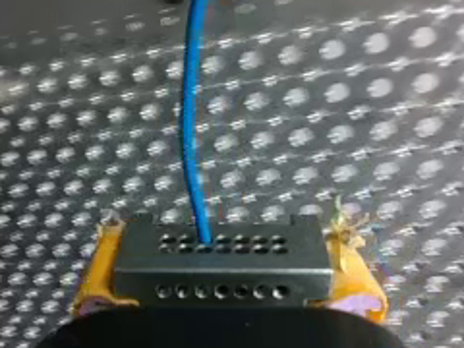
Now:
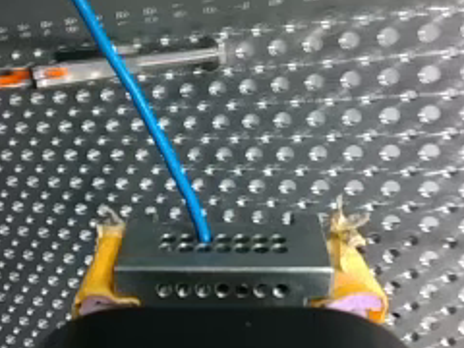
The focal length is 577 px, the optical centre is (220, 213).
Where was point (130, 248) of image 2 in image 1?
on the gripper
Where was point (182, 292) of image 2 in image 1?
moved
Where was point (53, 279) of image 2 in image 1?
out of view
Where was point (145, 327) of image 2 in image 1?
on the gripper
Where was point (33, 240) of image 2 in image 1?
out of view
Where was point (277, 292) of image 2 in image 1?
moved
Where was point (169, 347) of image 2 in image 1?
on the gripper
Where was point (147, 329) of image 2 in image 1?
on the gripper
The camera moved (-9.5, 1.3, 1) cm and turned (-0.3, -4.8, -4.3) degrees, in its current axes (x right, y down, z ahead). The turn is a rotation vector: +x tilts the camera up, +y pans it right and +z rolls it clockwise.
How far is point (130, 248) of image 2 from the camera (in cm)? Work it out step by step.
Same point in image 1: it moves with the camera, so can't triangulate
Depth by eye: about 12.3 cm
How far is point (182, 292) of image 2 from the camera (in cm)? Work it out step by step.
Same point in image 1: it moved, so can't triangulate
Depth by eye: about 12.0 cm
